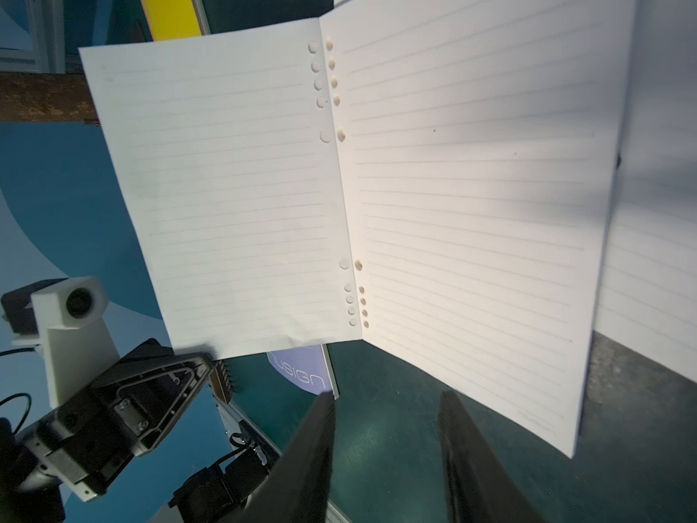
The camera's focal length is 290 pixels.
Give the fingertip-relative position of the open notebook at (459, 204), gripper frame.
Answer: right by 4 cm; up by 4 cm; forward by 8 cm
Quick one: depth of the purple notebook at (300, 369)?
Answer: 33 cm
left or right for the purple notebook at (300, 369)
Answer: left
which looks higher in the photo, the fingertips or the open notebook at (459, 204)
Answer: the open notebook at (459, 204)
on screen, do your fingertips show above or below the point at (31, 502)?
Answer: above
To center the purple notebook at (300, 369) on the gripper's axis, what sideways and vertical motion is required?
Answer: left by 9 cm; down by 17 cm
